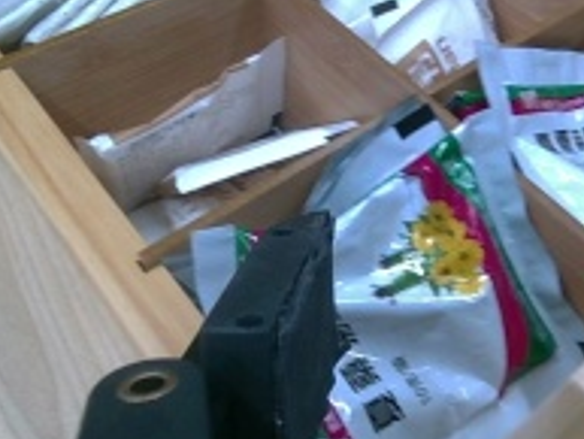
From the surface at column 167, row 219 to the silver sachet located at column 440, row 289 it is 92 millimetres.
Relative to the camera, the surface at column 204, row 304 sits at a depth of 129 millimetres.
Of the surface at column 546, row 419 and the silver sachet located at column 440, row 289, the one with the larger depth is the silver sachet located at column 440, row 289.
